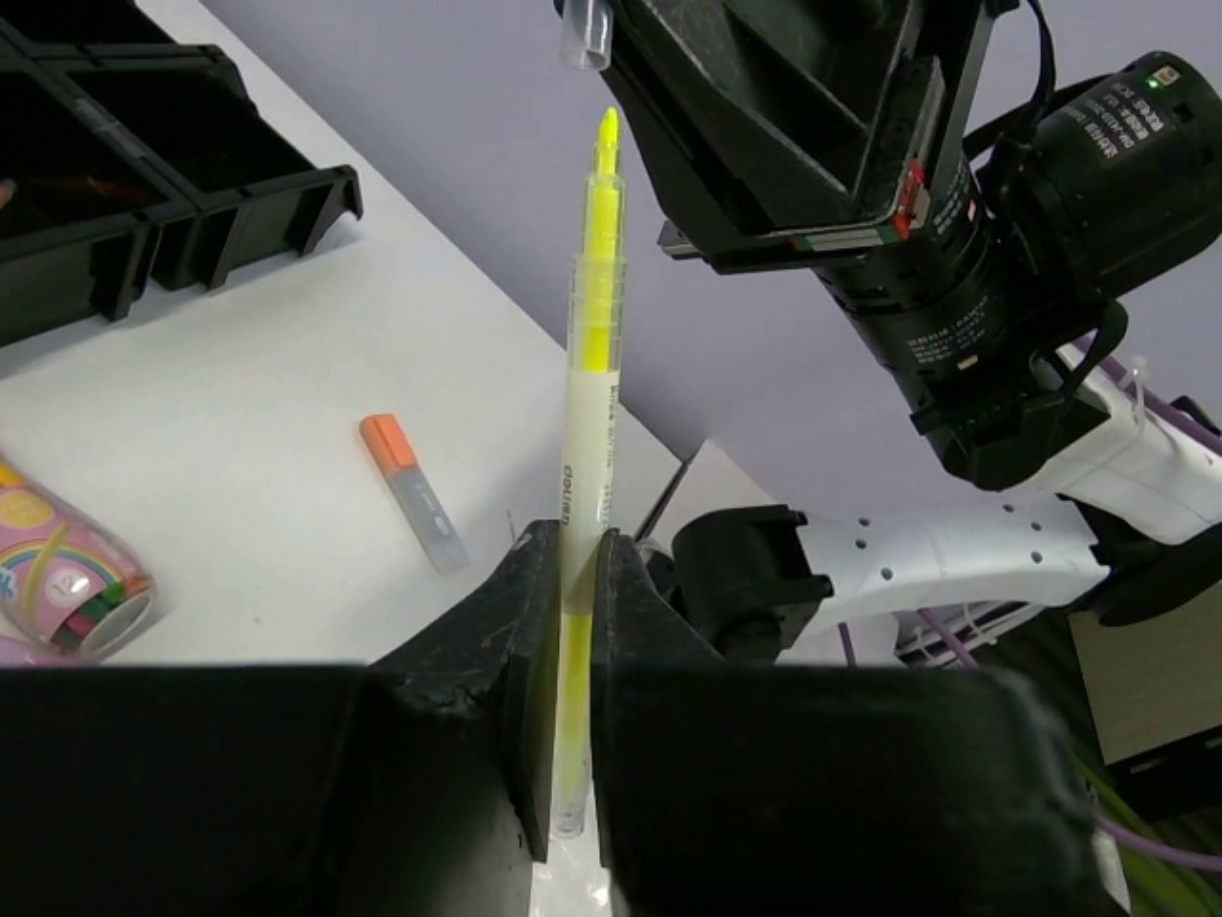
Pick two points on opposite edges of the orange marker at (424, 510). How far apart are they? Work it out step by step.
Physical size ≈ 11.4 cm
Edges: (372, 416), (457, 570)
Size in pixels = √((457 - 372)² + (570 - 416)²) = 176 px
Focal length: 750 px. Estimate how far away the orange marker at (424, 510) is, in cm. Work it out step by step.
Distance = focal length × physical size / size in pixels = 750 × 11.4 / 176 = 48.6 cm
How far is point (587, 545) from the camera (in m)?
0.135
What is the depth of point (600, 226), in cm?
12.9
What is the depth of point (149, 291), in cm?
45.5
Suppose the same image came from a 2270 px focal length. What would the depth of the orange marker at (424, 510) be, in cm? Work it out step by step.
Distance = focal length × physical size / size in pixels = 2270 × 11.4 / 176 = 147.0 cm
